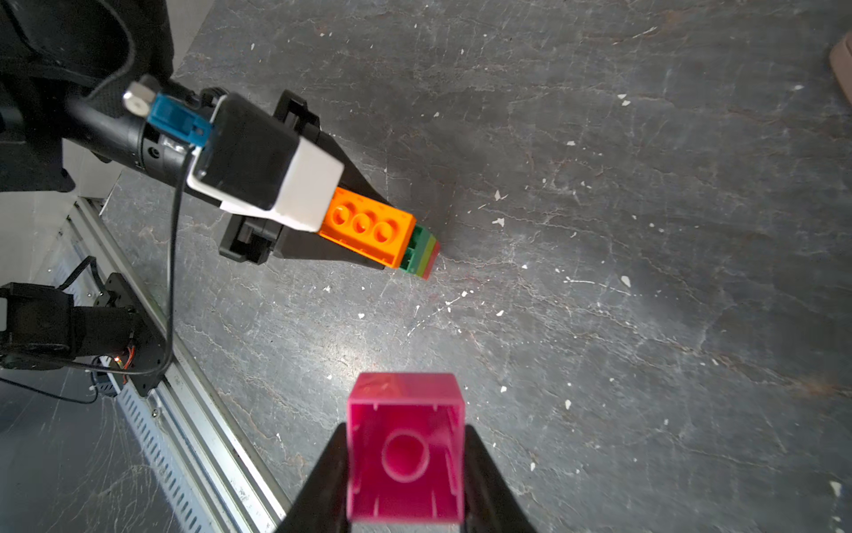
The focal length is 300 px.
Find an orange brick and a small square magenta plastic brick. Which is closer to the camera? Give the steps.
Orange brick: pixel (362, 224), depth ≈ 18.1 cm
Small square magenta plastic brick: pixel (404, 409), depth ≈ 8.6 cm
Compare the depths: 8.6 < 18.1
Closer to the camera: small square magenta plastic brick
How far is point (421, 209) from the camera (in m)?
0.32
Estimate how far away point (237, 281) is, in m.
0.39
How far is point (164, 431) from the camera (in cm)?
39.4
